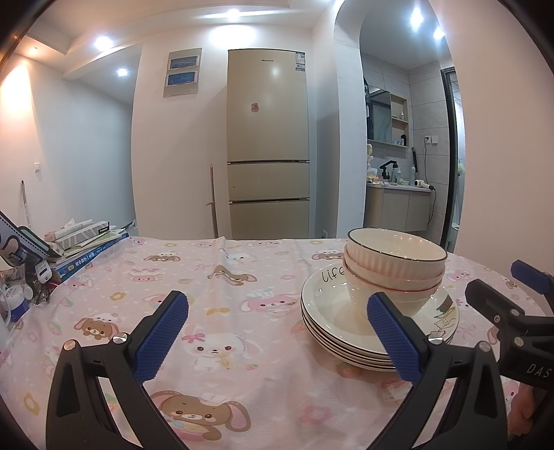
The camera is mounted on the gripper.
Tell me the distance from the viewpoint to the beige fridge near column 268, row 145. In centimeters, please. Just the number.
123.1
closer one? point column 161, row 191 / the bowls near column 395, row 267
bowls near column 395, row 267
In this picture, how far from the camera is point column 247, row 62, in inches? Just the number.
40.7
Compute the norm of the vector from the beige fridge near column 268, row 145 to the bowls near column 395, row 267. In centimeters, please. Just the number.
121.6
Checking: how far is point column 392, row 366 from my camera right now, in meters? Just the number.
0.126
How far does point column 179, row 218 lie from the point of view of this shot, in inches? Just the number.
66.5
